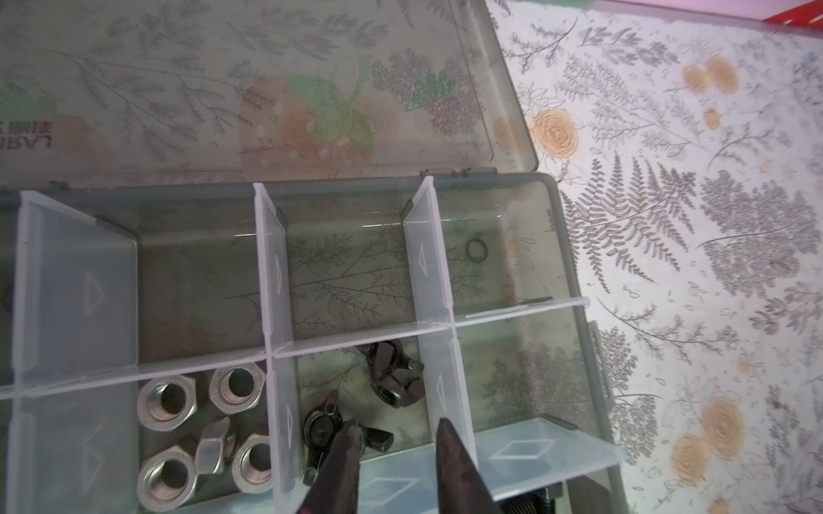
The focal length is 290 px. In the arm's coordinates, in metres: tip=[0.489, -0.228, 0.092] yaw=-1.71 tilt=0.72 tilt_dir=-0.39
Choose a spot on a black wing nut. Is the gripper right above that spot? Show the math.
Black wing nut: pixel (322, 423)
Going straight down, the gripper lands at: (370, 396)
Error right in the image: about -0.025 m
Error up in the image: about -0.010 m
Image right, in the arm's axes = (cos(yaw), sin(yaw)) = (cos(-1.71), sin(-1.71)) = (-0.139, -0.990)
Image up, in the arm's axes = (-sin(yaw), cos(yaw)) = (0.990, -0.139)
Move = error right * image right + error up * image up = -0.025 * (-0.139, -0.990) + (-0.010) * (0.990, -0.139) = (-0.006, 0.026) m
Target = tip + move = (0.489, -0.228) + (-0.006, 0.026) = (0.483, -0.202) m
Distance to move = sqrt((-0.006)^2 + 0.026^2) = 0.027 m
Lined up (within 0.02 m)? 0.027 >= 0.02, so no
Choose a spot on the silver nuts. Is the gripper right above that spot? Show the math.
Silver nuts: pixel (167, 401)
Going straight down, the gripper lands at: (370, 396)
Error right in the image: about -0.098 m
Error up in the image: about 0.003 m
Image right, in the arm's axes = (cos(yaw), sin(yaw)) = (cos(-1.71), sin(-1.71)) = (-0.139, -0.990)
Image up, in the arm's axes = (-sin(yaw), cos(yaw)) = (0.990, -0.139)
Move = error right * image right + error up * image up = -0.098 * (-0.139, -0.990) + 0.003 * (0.990, -0.139) = (0.017, 0.097) m
Target = tip + move = (0.489, -0.228) + (0.017, 0.097) = (0.506, -0.131) m
Distance to move = sqrt(0.017^2 + 0.097^2) = 0.098 m
Lined up (within 0.02 m)? 0.098 >= 0.02, so no
